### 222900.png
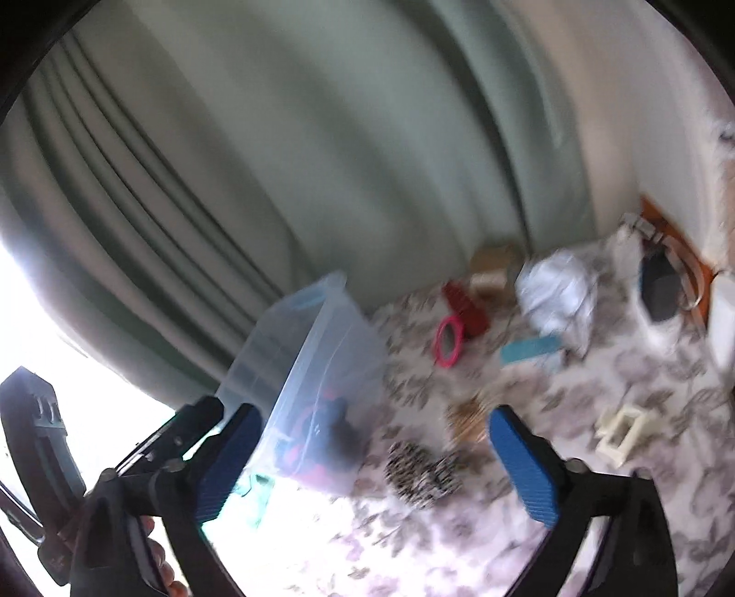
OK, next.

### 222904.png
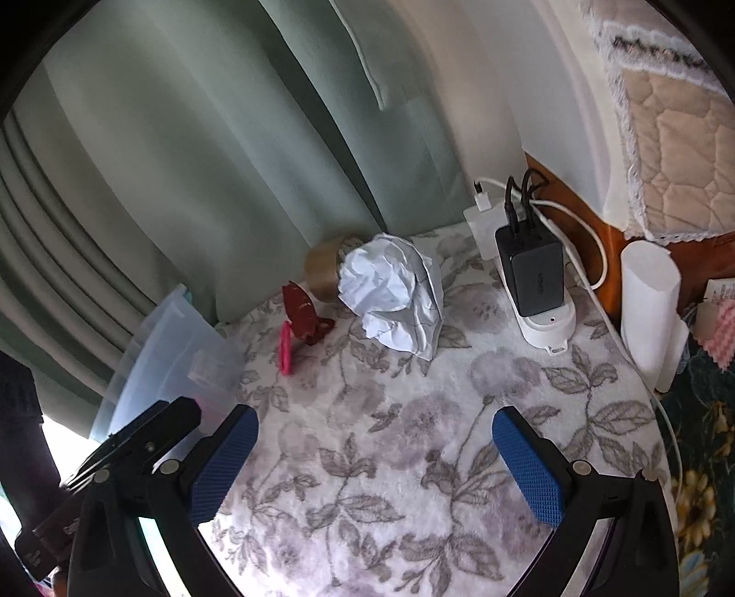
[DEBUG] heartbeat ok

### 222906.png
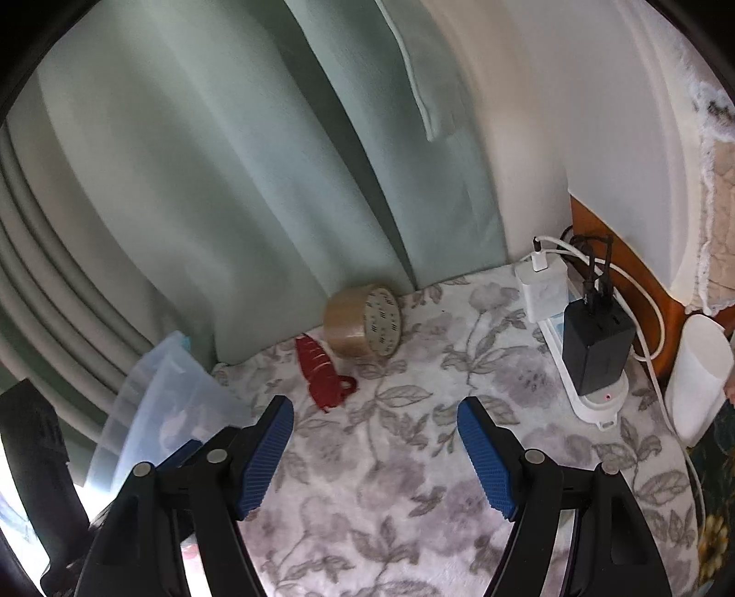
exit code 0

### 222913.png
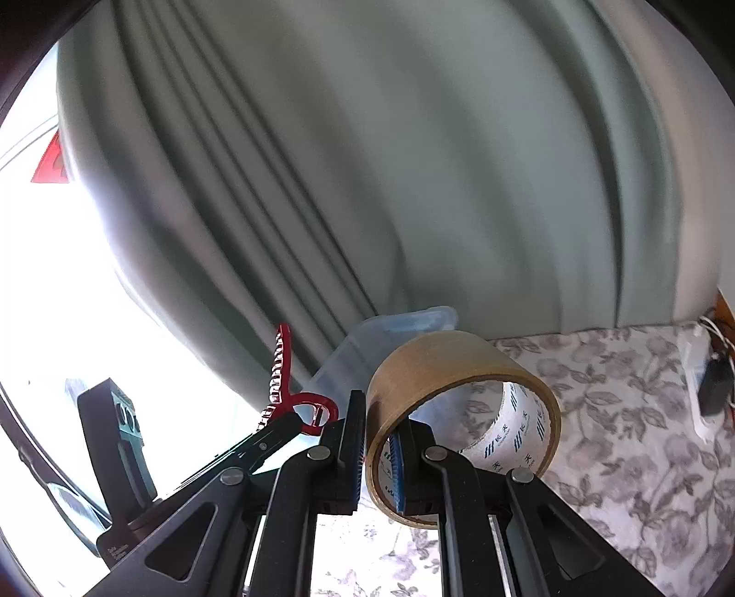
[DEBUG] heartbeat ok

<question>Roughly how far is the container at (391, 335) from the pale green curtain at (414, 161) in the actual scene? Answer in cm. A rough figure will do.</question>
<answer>30 cm</answer>
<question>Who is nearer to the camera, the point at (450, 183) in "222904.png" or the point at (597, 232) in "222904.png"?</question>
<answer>The point at (597, 232) in "222904.png"</answer>
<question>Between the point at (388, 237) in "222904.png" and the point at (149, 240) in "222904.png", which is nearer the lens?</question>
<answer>The point at (388, 237) in "222904.png"</answer>
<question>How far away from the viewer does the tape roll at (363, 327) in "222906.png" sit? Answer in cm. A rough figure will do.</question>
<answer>28 cm</answer>
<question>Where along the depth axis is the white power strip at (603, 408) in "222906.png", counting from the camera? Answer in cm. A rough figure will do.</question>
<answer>15 cm</answer>
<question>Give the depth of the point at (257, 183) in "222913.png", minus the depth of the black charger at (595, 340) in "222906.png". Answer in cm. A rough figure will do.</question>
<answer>29 cm</answer>
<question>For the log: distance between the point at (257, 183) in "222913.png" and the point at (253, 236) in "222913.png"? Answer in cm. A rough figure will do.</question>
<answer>10 cm</answer>
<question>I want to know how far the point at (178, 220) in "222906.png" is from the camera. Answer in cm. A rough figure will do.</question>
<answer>27 cm</answer>
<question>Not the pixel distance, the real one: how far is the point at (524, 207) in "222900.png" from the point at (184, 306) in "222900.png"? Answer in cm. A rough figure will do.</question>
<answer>56 cm</answer>
